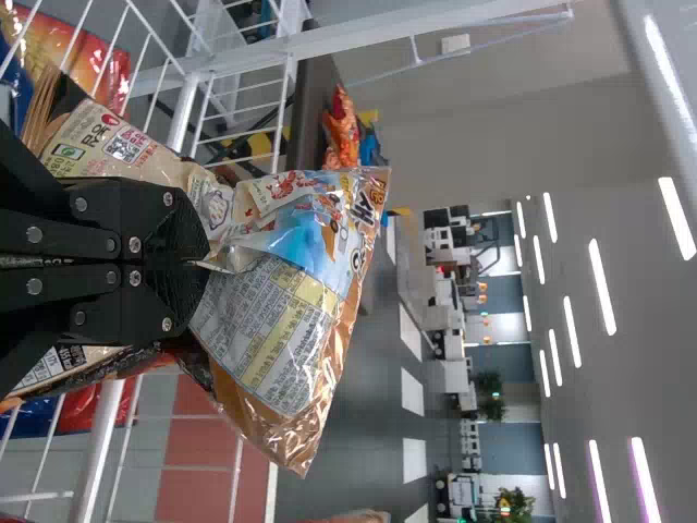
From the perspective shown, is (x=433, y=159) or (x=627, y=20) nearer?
(x=627, y=20)

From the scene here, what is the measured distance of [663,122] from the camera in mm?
239

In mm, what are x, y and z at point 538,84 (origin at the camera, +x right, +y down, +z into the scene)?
(729, -690, 1679)

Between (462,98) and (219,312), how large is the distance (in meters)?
1.81

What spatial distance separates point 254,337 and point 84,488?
170 mm

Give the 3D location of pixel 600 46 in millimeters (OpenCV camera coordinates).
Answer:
(928, -801, 1596)

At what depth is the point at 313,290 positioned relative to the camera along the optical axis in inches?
7.18

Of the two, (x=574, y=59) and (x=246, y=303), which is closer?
(x=246, y=303)

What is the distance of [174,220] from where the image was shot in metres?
0.15

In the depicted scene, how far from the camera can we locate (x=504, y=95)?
67.56 inches

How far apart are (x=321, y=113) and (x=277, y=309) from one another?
46.86 inches

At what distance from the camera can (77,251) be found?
0.362 ft

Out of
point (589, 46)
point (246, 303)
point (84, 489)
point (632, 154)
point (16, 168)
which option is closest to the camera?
point (16, 168)

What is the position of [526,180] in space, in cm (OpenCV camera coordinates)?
(88.4, -40.3, 218.5)

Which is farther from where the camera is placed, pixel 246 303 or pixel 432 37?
pixel 432 37

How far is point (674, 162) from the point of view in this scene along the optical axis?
9.11 inches

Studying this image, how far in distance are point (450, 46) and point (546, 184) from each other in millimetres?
876

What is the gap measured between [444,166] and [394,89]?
1.509ft

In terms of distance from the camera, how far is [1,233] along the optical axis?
0.300 feet

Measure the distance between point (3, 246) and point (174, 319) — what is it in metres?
0.07

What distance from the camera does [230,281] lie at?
17.9 cm

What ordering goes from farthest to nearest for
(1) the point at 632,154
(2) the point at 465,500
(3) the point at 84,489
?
(2) the point at 465,500
(1) the point at 632,154
(3) the point at 84,489

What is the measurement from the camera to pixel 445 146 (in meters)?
1.98
